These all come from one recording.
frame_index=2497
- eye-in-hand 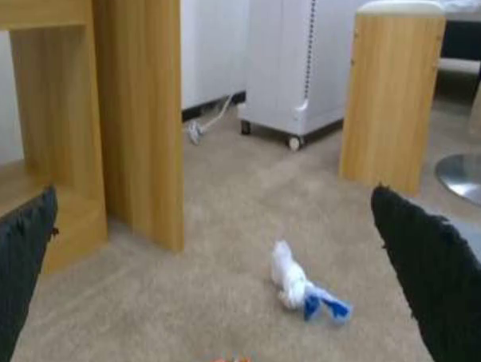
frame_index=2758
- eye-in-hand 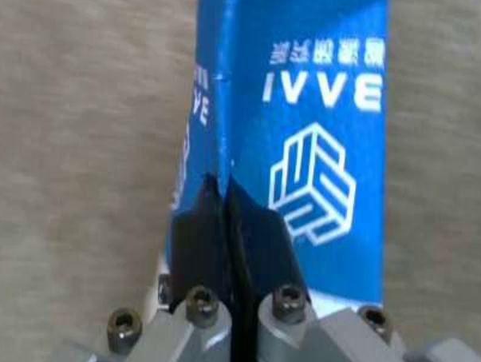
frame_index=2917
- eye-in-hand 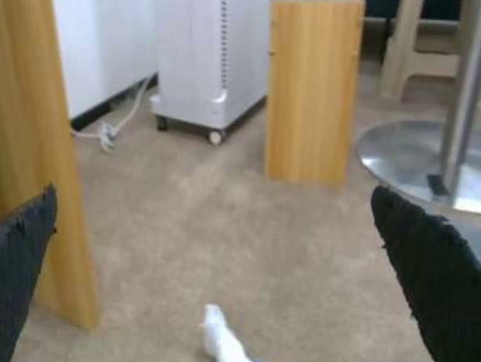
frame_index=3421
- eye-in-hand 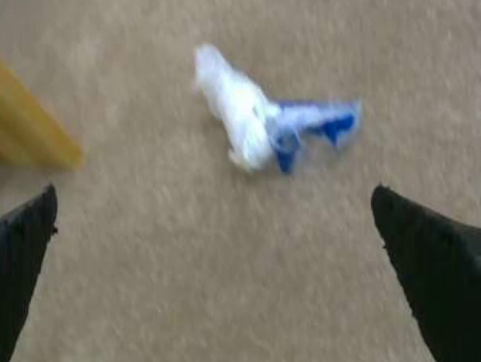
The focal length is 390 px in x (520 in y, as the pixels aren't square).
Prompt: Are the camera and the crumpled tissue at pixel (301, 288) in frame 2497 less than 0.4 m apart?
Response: no

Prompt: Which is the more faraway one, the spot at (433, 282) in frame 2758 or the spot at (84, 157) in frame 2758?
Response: Between the spot at (433, 282) in frame 2758 and the spot at (84, 157) in frame 2758, the object deeper in the scene is the spot at (84, 157) in frame 2758.

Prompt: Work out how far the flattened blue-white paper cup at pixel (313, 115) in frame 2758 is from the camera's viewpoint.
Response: The depth at the flattened blue-white paper cup at pixel (313, 115) in frame 2758 is 0.139 m.

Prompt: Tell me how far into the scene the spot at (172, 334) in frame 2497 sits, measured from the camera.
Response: Along the camera's viewing axis, the spot at (172, 334) in frame 2497 is 0.687 m out.

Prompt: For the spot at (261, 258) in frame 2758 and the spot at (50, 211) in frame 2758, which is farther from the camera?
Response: When the spot at (261, 258) in frame 2758 and the spot at (50, 211) in frame 2758 are compared by camera distance, the farther is the spot at (50, 211) in frame 2758.

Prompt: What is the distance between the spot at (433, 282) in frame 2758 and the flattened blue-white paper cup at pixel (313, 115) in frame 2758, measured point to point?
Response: The spot at (433, 282) in frame 2758 and the flattened blue-white paper cup at pixel (313, 115) in frame 2758 are 0.058 m apart.

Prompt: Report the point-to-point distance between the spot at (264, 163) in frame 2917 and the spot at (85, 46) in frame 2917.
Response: Going straight from the spot at (264, 163) in frame 2917 to the spot at (85, 46) in frame 2917 covers 0.801 m.

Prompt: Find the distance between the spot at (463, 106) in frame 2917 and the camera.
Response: Looking through the camera, the spot at (463, 106) in frame 2917 is about 1.223 m away.

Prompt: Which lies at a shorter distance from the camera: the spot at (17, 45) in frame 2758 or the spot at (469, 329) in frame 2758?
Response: Of the two, the spot at (17, 45) in frame 2758 and the spot at (469, 329) in frame 2758, the one nearest the camera is the spot at (469, 329) in frame 2758.

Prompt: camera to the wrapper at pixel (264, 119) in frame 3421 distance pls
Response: Relative to the camera, the wrapper at pixel (264, 119) in frame 3421 sits at a depth of 0.384 m.

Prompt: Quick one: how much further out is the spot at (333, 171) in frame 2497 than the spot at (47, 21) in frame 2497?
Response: The distance from the camera to the spot at (333, 171) in frame 2497 minus the distance to the spot at (47, 21) in frame 2497 comes out to 0.670 m.

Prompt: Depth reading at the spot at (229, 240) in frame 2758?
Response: The distance from the camera to the spot at (229, 240) in frame 2758 comes out to 0.119 m.

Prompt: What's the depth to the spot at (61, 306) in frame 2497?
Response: The spot at (61, 306) in frame 2497 appears at a camera distance of 0.722 m.

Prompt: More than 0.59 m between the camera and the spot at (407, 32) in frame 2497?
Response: yes

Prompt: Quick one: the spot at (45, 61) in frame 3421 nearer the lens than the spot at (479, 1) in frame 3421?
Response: no

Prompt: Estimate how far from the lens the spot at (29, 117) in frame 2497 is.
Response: Relative to the camera, the spot at (29, 117) in frame 2497 sits at a depth of 1.000 m.

